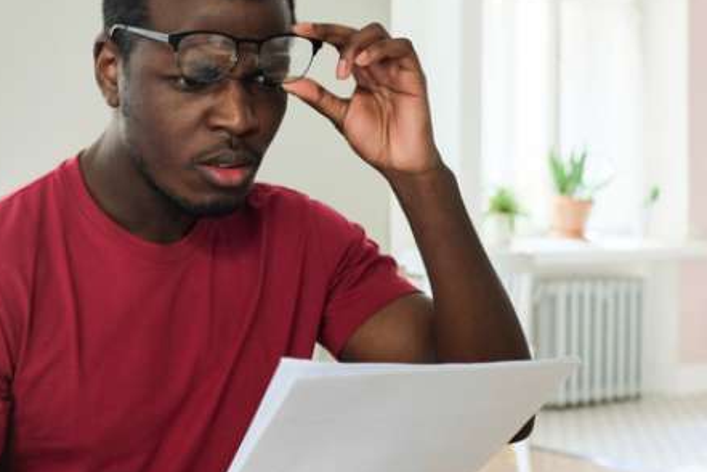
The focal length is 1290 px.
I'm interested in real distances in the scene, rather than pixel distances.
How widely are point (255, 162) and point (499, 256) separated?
243 centimetres

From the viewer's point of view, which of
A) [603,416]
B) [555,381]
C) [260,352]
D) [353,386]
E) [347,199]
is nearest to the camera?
[353,386]

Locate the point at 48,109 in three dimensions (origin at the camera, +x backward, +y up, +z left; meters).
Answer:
(-2.15, 0.21, 0.51)

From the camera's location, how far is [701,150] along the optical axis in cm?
675

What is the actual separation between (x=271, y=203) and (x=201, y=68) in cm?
29

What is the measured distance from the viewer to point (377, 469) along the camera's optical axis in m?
1.12

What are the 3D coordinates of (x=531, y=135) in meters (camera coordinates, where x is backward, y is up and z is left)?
(-6.26, 0.48, -0.85)

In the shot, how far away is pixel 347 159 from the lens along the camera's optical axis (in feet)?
8.26

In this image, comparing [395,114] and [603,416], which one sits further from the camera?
[603,416]

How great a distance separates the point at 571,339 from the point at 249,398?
4837mm

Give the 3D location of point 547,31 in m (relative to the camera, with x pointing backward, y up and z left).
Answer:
(-6.30, 0.98, -0.93)

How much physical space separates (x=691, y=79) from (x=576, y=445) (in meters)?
2.34

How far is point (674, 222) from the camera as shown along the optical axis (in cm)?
670

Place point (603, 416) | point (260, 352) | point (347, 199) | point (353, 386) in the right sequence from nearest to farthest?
1. point (353, 386)
2. point (260, 352)
3. point (347, 199)
4. point (603, 416)

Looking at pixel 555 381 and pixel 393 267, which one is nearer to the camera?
pixel 555 381

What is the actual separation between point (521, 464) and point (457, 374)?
2.84m

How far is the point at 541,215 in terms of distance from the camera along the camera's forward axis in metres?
6.34

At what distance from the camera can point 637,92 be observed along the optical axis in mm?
6713

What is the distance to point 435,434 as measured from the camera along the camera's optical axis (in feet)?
3.75

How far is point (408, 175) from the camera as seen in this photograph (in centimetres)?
151

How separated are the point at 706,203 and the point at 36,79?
522 centimetres

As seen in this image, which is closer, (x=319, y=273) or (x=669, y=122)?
(x=319, y=273)

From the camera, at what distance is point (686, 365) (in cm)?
664
